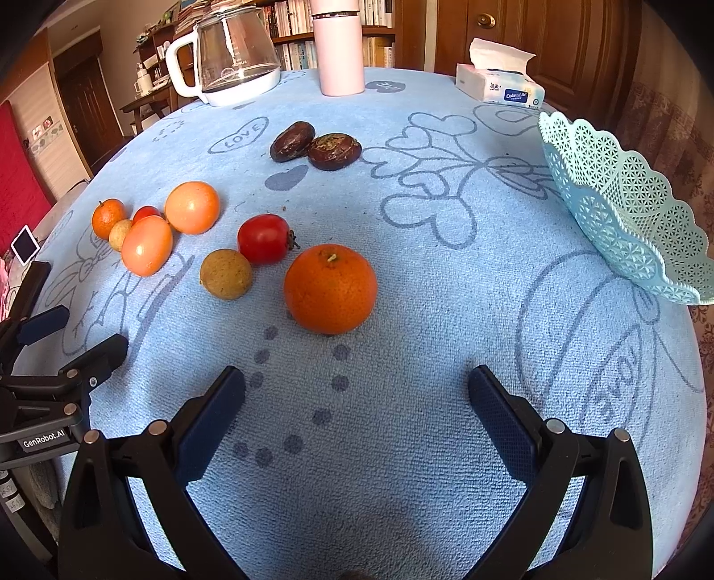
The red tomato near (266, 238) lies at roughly 131 mm from the camera.
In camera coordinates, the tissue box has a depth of 272 mm.
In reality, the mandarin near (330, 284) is 38 mm wide.
